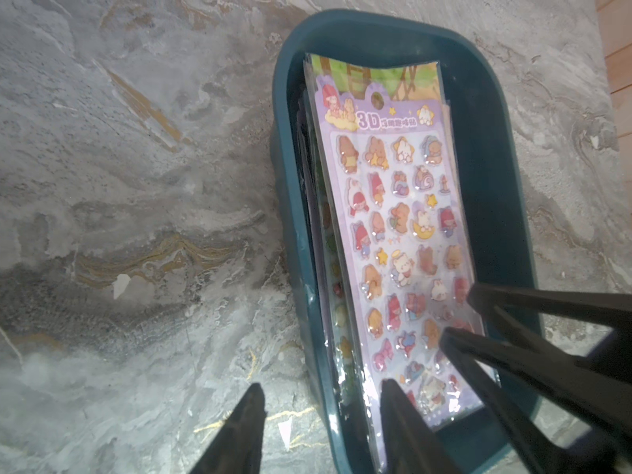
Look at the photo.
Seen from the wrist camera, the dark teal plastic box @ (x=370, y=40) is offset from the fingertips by 2.6cm to the right.
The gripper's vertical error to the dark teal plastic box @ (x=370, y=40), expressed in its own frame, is 11.5cm up.
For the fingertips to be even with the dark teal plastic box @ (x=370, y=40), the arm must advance 11.3cm.
